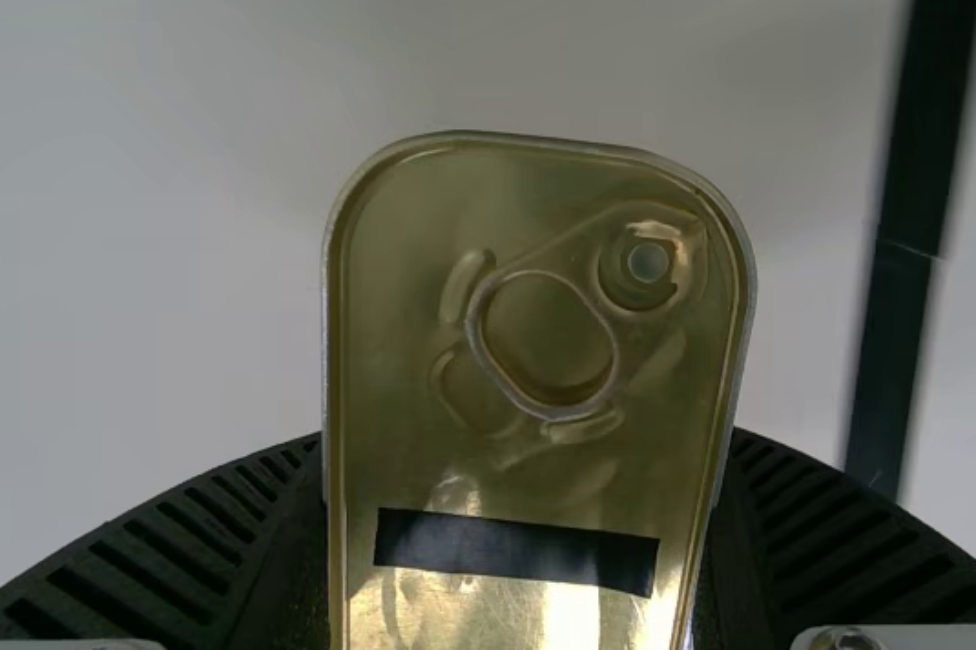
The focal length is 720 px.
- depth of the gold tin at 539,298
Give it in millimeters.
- Looks like 90 mm.
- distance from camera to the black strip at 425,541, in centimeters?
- Close to 10 cm.
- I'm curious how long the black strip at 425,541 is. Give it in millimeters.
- About 38 mm, I think.
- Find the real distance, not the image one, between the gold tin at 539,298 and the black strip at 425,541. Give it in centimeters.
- 4 cm
